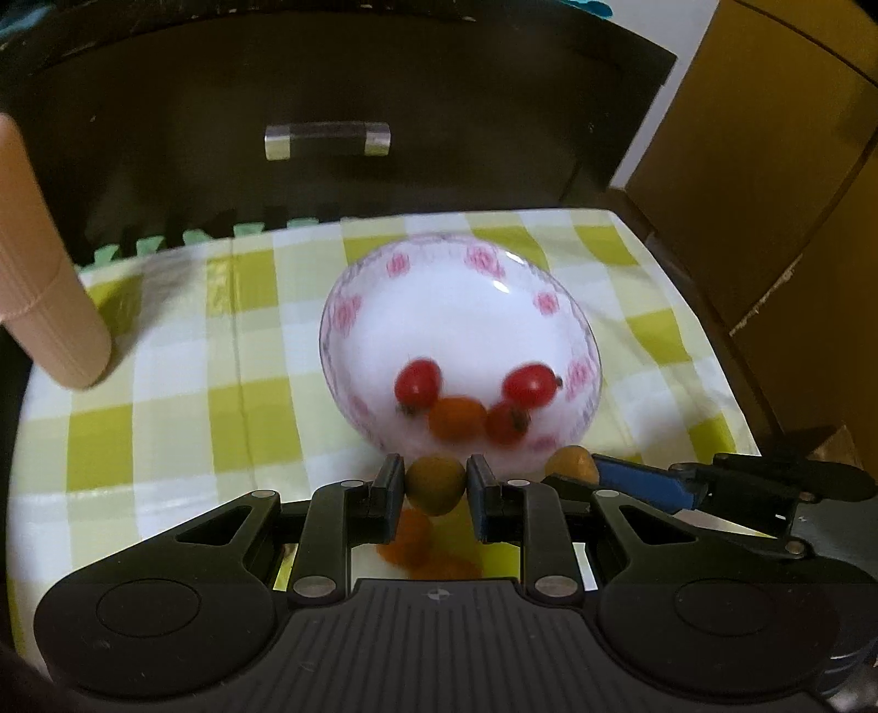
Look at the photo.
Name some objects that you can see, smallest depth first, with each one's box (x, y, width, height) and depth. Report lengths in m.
red cherry tomato: [485, 401, 46, 45], 0.228 m
checkered tablecloth: [7, 210, 749, 455], 0.233 m
red cherry tomato: [395, 359, 47, 51], 0.235 m
red cherry tomato: [502, 364, 60, 45], 0.247 m
white floral plate: [319, 234, 282, 243], 0.298 m

